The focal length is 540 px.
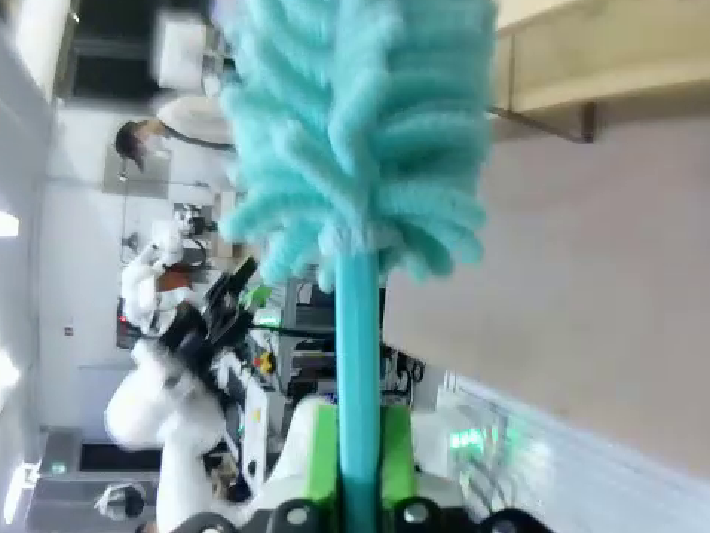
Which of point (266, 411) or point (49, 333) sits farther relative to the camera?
point (49, 333)

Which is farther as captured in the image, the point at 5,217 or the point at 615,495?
the point at 5,217

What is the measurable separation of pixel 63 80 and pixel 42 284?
2.23 m

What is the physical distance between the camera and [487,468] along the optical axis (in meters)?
1.08

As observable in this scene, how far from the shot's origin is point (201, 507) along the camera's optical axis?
0.88 metres

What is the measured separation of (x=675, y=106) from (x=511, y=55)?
0.759 ft

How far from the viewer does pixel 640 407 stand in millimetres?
627

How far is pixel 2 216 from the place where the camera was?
379.9cm

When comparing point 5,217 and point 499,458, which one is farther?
point 5,217

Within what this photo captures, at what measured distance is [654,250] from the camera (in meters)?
0.63

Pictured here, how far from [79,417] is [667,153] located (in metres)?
6.28

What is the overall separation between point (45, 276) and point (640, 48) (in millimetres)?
5904

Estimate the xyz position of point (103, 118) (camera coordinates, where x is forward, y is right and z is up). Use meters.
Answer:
(5.310, -2.750, 1.661)

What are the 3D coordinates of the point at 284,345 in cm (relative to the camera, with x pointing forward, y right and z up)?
(252.5, -33.7, -37.4)

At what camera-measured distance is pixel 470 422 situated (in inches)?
44.54

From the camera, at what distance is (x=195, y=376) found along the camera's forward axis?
724 millimetres

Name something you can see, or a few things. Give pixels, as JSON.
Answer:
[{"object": "teal duster", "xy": [355, 95]}]

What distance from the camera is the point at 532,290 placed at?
842 mm
